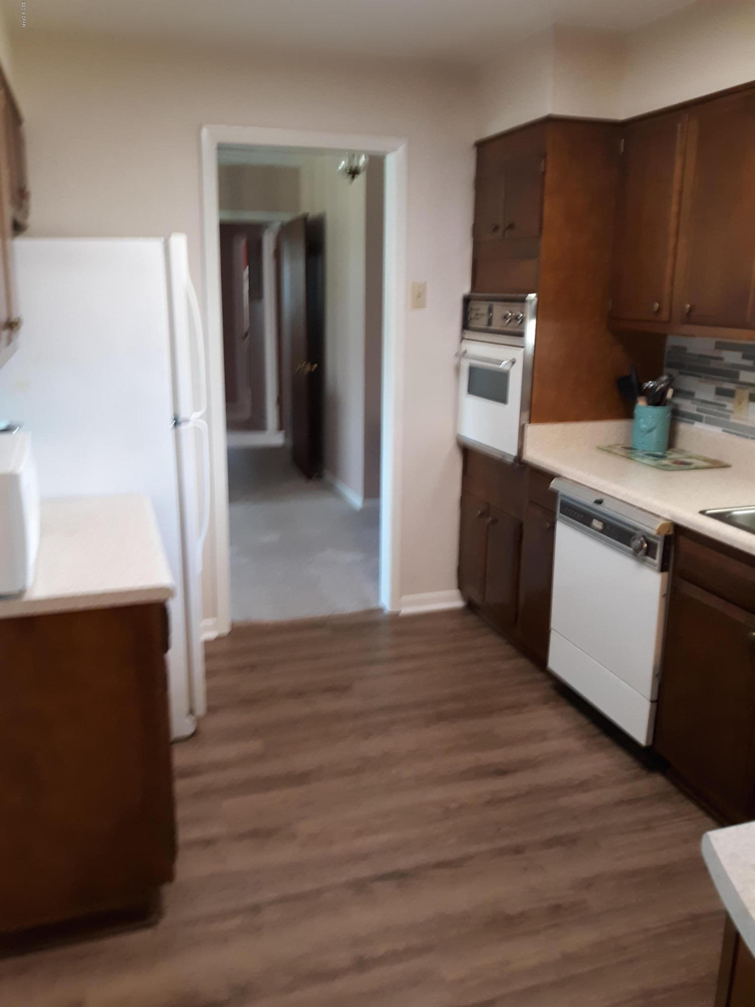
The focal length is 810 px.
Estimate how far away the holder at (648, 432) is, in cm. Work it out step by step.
Endpoints: (651, 405), (651, 454)
True size ~ 19.4 cm
Size in pixels = 454 - 405 = 49 px
Distance = focal length * true size / size in pixels = 810 * 19.4 / 49 = 320.7 cm
